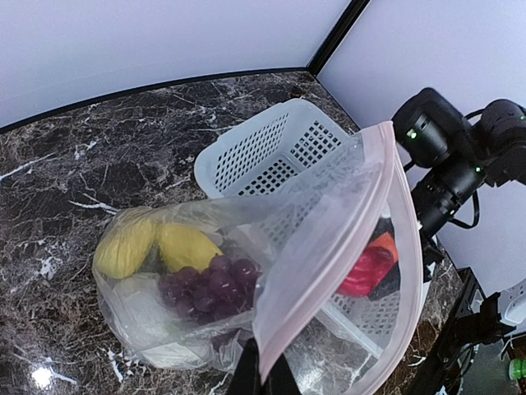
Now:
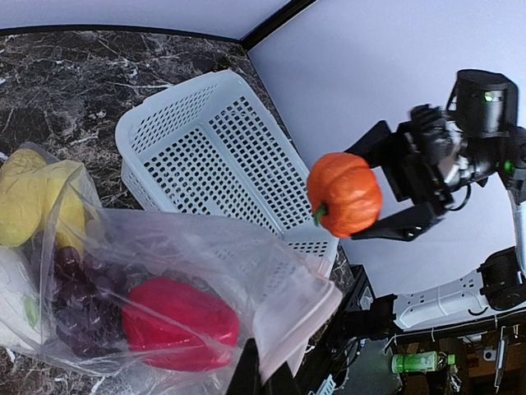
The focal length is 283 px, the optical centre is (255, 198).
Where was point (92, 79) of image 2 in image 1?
[175, 129]
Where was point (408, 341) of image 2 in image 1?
[523, 342]
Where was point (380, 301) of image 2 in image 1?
[488, 302]
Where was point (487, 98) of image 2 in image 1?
moved
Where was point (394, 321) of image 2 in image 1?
[501, 321]
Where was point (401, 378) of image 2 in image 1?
[520, 386]
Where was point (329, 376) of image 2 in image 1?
[442, 388]
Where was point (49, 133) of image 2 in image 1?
[145, 182]
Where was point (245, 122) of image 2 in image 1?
[324, 145]
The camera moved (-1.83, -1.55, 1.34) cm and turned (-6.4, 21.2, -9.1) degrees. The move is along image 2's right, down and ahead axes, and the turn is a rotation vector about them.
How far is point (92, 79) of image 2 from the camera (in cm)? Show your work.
Match in image 1: (175, 129)
Lens distortion: too large to triangulate
Depth by eye ≈ 34.2 cm
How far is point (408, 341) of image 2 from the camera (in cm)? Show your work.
Match in image 1: (523, 342)
Lens distortion: too large to triangulate
Depth by eye ≈ 73.3 cm
